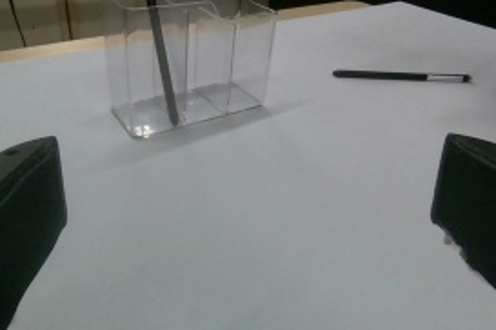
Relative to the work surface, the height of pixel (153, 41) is eight centimetres.
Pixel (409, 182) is zero centimetres above the work surface.
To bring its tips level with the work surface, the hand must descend eleven centimetres.
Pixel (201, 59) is six centimetres above the work surface.
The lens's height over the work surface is seventeen centimetres.
